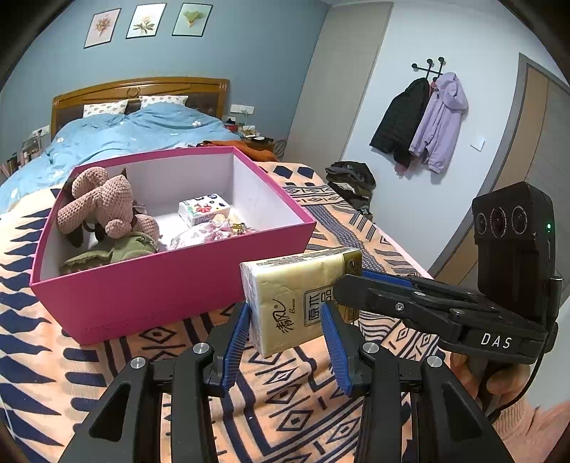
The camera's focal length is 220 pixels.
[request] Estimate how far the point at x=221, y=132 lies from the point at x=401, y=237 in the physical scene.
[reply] 1.45 m
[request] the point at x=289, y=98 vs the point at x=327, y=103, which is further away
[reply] the point at x=289, y=98
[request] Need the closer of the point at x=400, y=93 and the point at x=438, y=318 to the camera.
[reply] the point at x=438, y=318
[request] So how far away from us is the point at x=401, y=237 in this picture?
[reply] 1.44 m
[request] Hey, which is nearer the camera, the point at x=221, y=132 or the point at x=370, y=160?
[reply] the point at x=221, y=132
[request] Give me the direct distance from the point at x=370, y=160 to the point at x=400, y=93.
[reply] 0.61 m
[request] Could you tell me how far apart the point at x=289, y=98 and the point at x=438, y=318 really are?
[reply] 2.51 m
